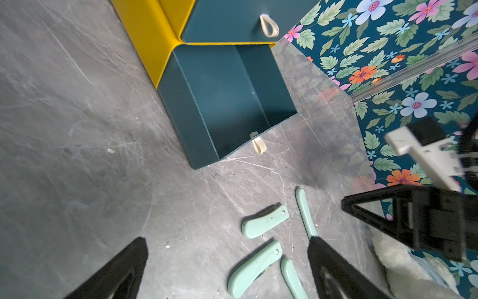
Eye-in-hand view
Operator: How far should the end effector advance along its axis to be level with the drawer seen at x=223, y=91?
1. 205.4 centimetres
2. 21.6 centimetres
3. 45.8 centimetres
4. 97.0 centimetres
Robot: 2
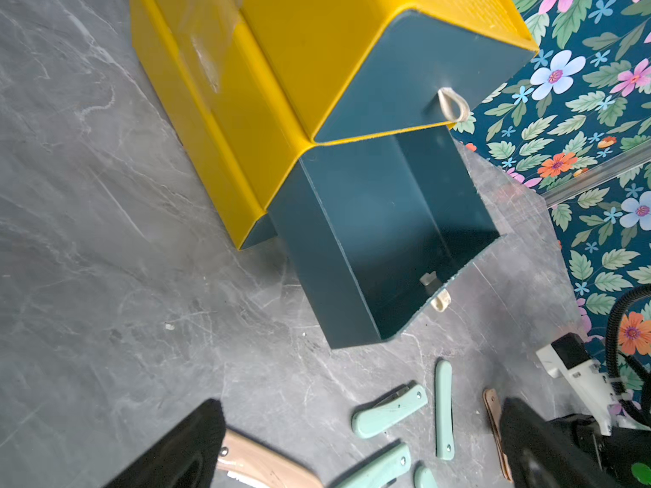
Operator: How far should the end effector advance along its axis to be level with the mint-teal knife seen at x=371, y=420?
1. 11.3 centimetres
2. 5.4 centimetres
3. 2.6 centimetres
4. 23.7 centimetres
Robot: 1
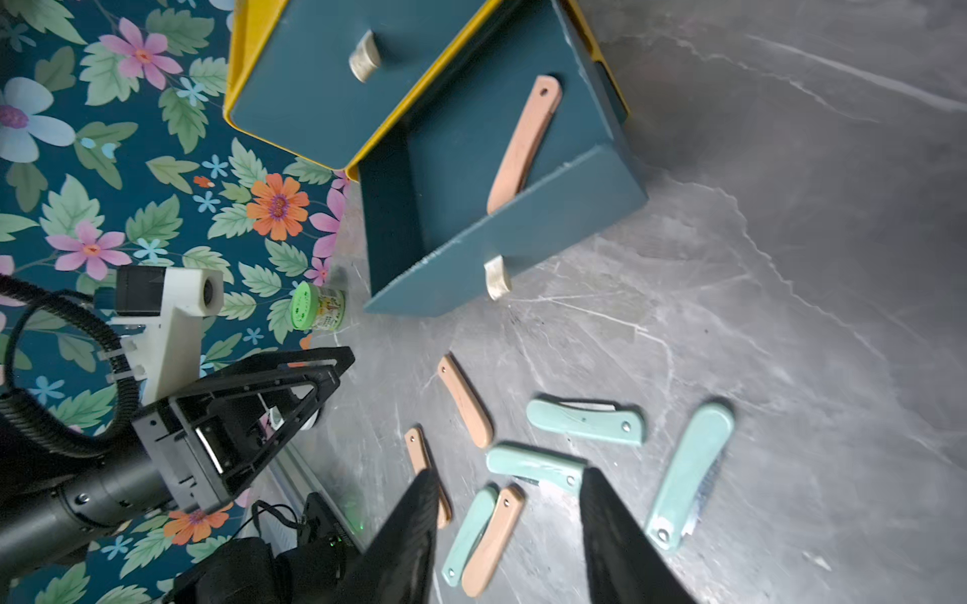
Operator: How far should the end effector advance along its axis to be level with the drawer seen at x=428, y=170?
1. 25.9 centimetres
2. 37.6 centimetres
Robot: 1
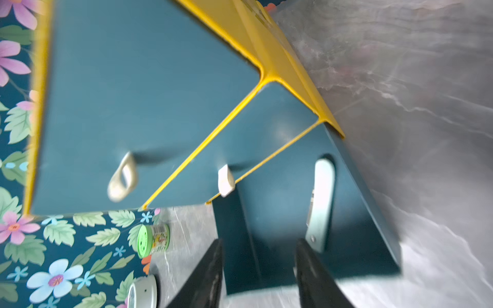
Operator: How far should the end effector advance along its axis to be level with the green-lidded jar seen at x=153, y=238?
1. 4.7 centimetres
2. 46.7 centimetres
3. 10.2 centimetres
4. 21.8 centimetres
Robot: 4
